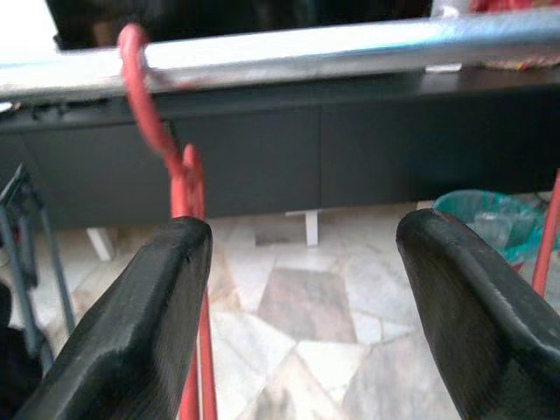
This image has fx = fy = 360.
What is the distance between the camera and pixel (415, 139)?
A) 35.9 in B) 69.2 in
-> A
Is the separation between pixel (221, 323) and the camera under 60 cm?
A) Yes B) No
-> B
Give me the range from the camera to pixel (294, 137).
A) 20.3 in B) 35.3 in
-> B
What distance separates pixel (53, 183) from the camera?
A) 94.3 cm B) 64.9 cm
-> A
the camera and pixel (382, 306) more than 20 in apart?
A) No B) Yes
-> B
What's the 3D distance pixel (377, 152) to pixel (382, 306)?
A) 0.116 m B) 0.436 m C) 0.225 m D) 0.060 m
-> B
